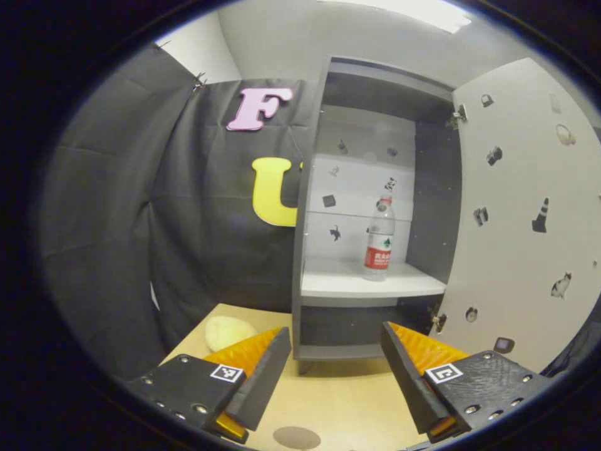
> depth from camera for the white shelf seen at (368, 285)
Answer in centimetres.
Estimated at 40.9 centimetres.
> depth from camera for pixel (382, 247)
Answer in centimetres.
Estimated at 43.9 centimetres.
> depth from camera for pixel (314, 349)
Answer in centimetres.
Estimated at 41.1 centimetres.
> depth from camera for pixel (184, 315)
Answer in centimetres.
Estimated at 84.3 centimetres.
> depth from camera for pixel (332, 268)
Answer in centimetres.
Estimated at 53.5 centimetres.
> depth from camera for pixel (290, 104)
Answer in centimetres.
Estimated at 90.0 centimetres.
